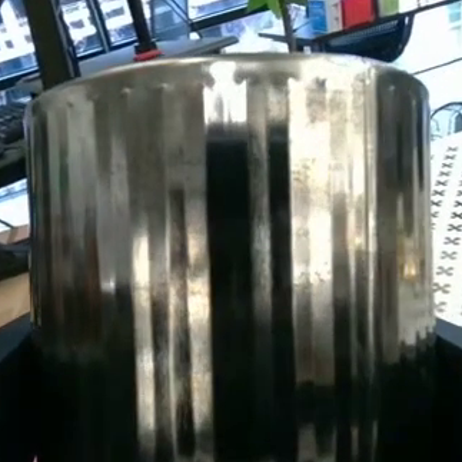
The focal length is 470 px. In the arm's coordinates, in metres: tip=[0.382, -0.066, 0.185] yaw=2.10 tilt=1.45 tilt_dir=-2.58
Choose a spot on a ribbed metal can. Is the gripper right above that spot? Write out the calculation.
Ribbed metal can: pixel (231, 166)
Where the gripper would land: below the picture
Offset right in the picture ≈ 0.006 m
Offset up in the picture ≈ -0.028 m, after correcting for the viewing angle (in raw pixels, the point is above the landing spot)
Picture right, in the arm's axes = (cos(yaw), sin(yaw)) = (cos(2.10), sin(2.10)) = (-0.505, 0.863)
Picture up, in the arm's axes = (-sin(yaw), cos(yaw)) = (-0.863, -0.505)
Move = offset right × picture right + offset up × picture up = 0.006 × (-0.505, 0.863) + (-0.028) × (-0.863, -0.505) = (0.021, 0.019) m
Target = tip + move = (0.382, -0.066) + (0.021, 0.019) = (0.403, -0.047) m
Length of the move = √(0.021² + 0.019²) = 0.028 m
Lined up (within 0.02 m)? 0.028 ≥ 0.02, so no
